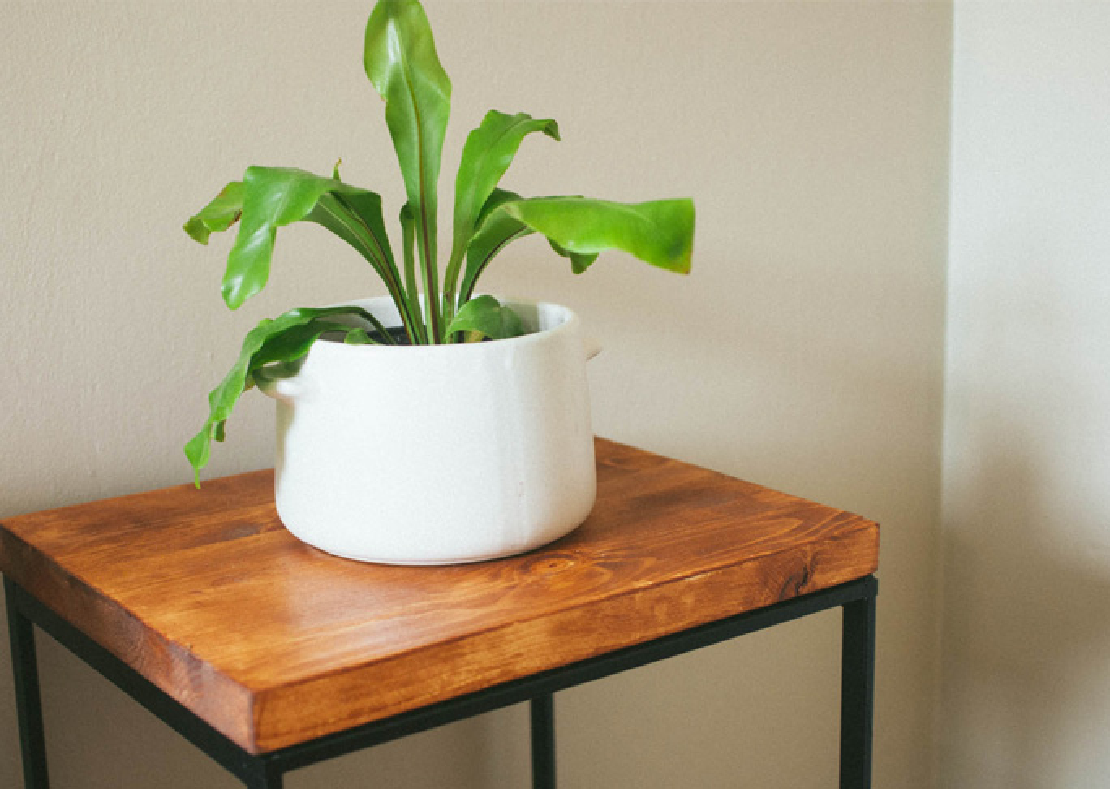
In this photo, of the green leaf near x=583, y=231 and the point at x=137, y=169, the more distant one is the point at x=137, y=169.
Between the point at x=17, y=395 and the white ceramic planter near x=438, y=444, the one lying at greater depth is the point at x=17, y=395.
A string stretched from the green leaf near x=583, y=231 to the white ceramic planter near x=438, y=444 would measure 13.7 centimetres.
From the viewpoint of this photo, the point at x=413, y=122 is 92.4 centimetres away.
